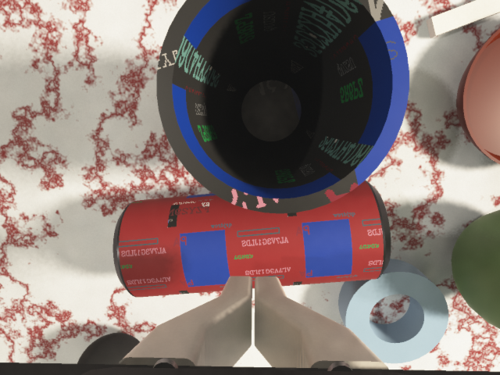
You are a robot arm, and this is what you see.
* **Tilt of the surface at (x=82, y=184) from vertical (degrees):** 90
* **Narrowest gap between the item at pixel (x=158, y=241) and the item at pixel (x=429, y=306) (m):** 0.009
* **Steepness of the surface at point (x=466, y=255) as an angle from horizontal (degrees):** 90
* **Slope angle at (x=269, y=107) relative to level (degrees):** 0
